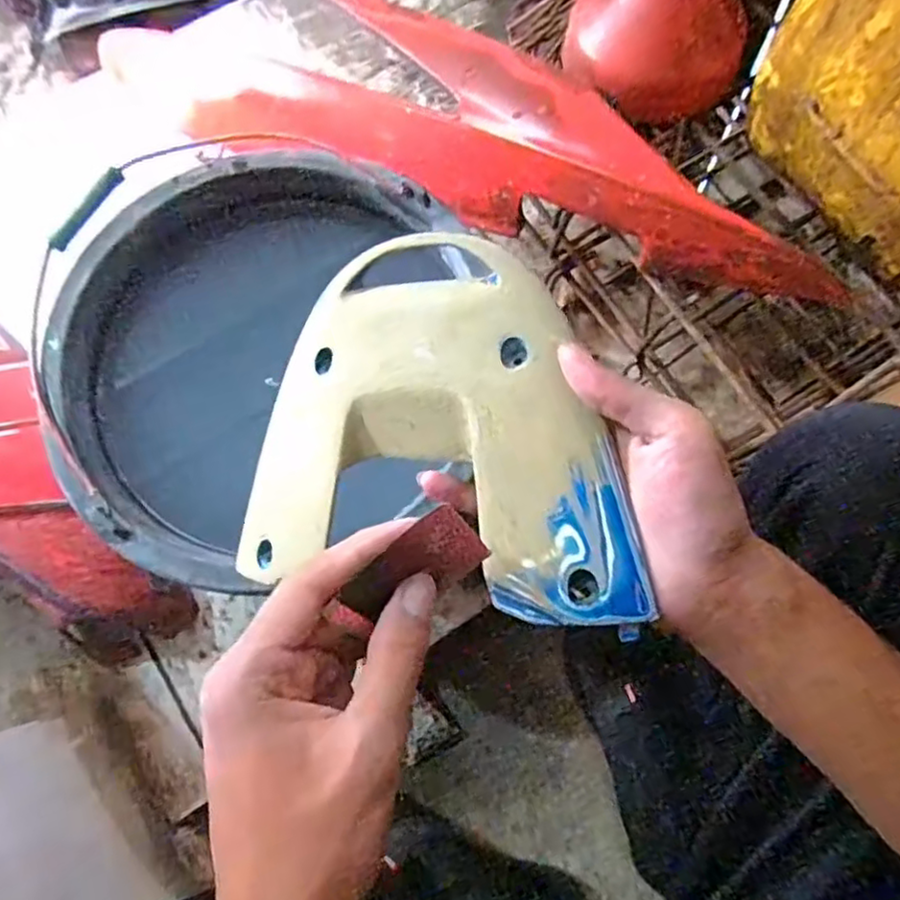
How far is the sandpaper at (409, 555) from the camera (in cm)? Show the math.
Edges: (347, 634), (470, 523)
Real size ≈ 6.1 cm
Size in the image = √((470 - 347)² + (634 - 523)²) = 166 px
Focal length ≈ 660 px
Depth = focal length × real size / size in the image = 660 × 6.1 / 166 = 24.3 cm
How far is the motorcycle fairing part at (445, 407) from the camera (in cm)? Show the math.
Edges: (236, 550), (643, 550)
Real size ≈ 19.4 cm
Size in the image = 643 - 236 = 407 px
Depth = focal length × real size / size in the image = 660 × 19.4 / 407 = 31.5 cm
